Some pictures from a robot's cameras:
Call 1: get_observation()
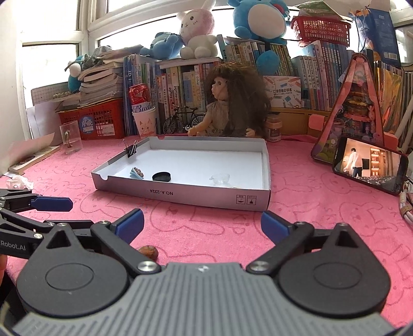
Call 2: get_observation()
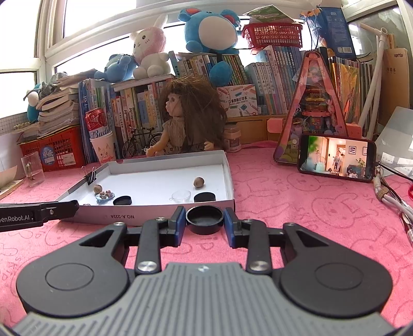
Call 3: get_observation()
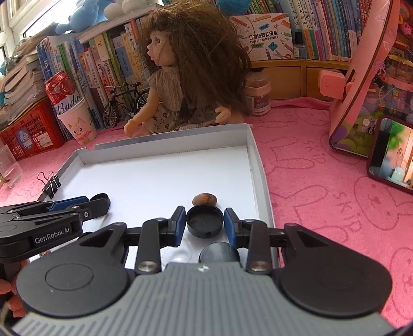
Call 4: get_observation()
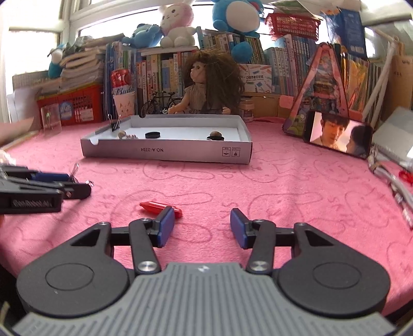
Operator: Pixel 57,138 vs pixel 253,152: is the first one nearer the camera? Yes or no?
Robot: No
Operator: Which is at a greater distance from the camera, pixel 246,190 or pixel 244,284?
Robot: Pixel 246,190
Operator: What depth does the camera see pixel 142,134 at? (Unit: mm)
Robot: 439 millimeters
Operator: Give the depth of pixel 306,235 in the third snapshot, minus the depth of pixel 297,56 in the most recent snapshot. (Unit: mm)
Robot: -468 millimeters
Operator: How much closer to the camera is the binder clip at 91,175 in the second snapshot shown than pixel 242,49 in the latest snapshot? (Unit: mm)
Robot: 169 millimeters
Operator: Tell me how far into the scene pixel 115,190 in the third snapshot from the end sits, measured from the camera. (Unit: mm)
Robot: 363 millimeters
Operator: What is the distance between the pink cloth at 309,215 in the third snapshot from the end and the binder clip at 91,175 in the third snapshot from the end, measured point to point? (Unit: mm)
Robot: 422 millimeters
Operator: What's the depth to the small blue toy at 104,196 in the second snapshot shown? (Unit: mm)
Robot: 317 millimeters
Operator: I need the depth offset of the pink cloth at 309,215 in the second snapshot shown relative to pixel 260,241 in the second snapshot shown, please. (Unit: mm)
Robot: 152 millimeters
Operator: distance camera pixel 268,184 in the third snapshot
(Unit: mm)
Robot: 204 millimeters
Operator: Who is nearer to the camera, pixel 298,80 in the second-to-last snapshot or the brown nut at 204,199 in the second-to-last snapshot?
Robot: The brown nut at 204,199 in the second-to-last snapshot
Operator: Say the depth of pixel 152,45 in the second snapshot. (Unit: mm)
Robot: 572 millimeters
